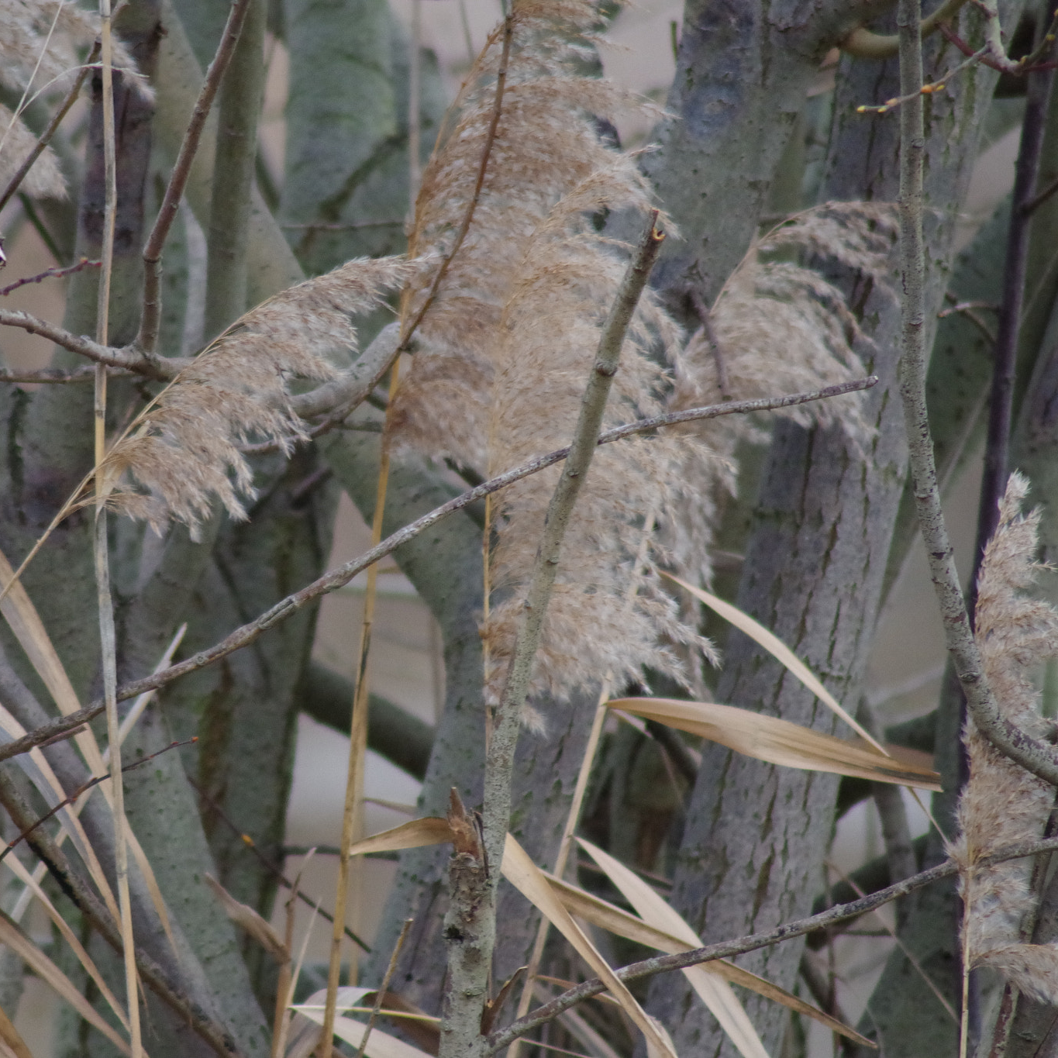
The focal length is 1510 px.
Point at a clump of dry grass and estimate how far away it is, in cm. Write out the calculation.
Position in the image: (242, 397)
Endpoints: (125, 511), (382, 257)
Size in pixels = √((382 − 125)² + (511 − 257)²) = 361 px
True size ≈ 23.0 cm
Distance = focal length × true size ÷ size in pixels = 1510 × 23.0 ÷ 361 = 96.2 cm
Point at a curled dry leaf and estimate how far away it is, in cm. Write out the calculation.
Position in the image: (780, 739)
Endpoints: (615, 698), (939, 780)
Size in pixels = √((939 − 615)² + (780 − 698)²) = 334 px
True size ≈ 21.9 cm
Distance = focal length × true size ÷ size in pixels = 1510 × 21.9 ÷ 334 = 99.0 cm
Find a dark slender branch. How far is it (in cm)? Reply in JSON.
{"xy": [412, 533], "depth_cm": 84.6}
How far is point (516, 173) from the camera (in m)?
1.080
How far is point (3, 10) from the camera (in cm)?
107.7
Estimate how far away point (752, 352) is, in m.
1.251
